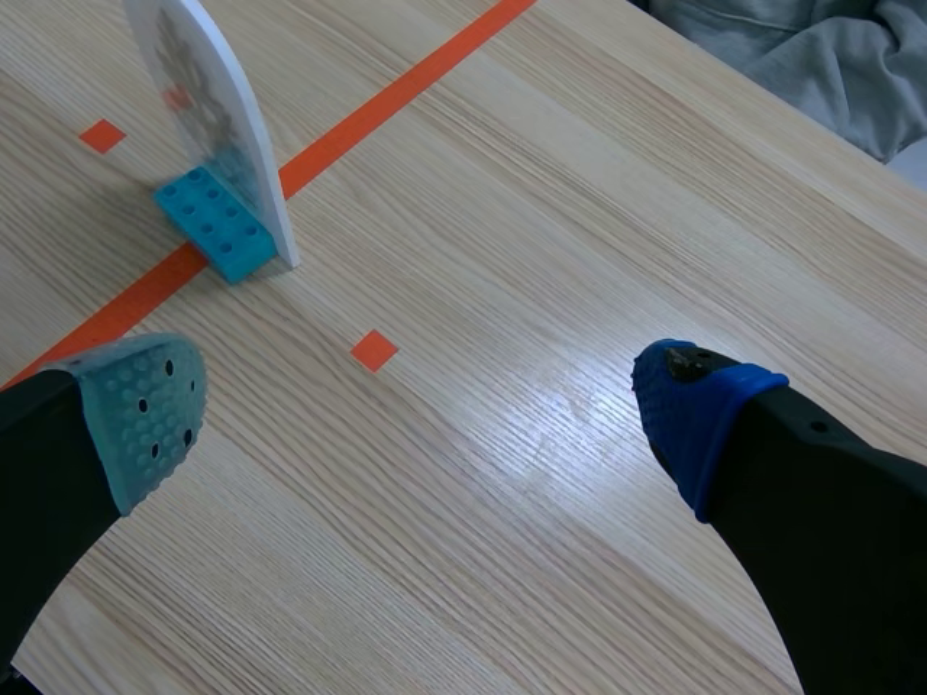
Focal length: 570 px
* **width across the small teal brick at (x=194, y=201):** 0.033 m.
* **the small teal brick at (x=194, y=201) maximum length:** 0.067 m.
* **the small teal brick at (x=194, y=201) depth from viewpoint:** 0.311 m.
